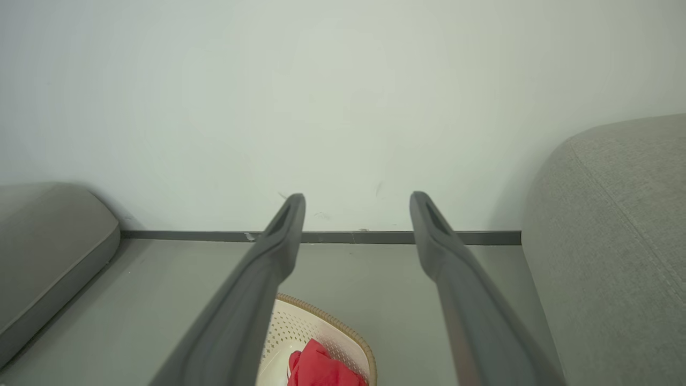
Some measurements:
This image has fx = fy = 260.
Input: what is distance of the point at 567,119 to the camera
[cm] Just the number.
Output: 41.2
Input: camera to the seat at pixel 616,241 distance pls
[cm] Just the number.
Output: 24.1
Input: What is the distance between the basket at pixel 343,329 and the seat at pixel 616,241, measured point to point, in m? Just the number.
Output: 0.346
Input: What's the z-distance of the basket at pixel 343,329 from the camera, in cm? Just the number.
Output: 40.0
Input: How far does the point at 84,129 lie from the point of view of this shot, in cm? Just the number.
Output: 73.5
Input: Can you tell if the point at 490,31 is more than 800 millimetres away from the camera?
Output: nope
